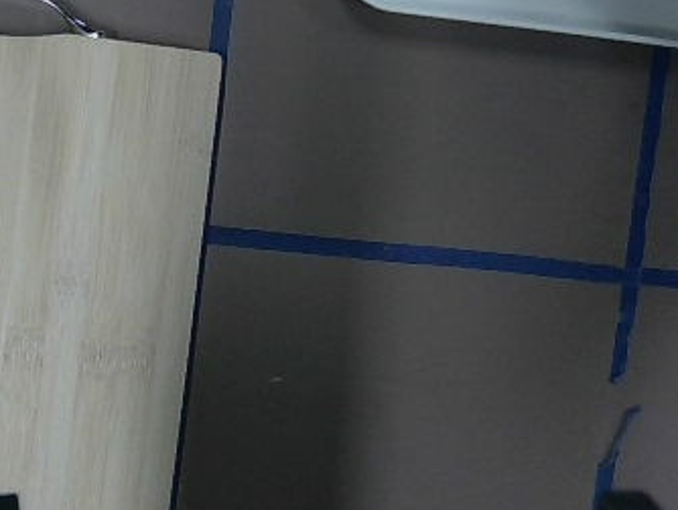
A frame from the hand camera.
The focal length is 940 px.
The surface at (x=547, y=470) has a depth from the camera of 548 mm.
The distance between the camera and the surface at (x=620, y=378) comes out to 551 mm.
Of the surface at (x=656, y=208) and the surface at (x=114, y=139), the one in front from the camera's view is the surface at (x=114, y=139).
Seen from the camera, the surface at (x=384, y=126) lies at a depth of 509 mm.
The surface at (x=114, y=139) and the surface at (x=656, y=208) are 300 mm apart.
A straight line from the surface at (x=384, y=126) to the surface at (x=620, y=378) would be 193 mm long.
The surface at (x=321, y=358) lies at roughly 517 mm from the camera.
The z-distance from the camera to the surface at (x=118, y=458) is 493 mm.
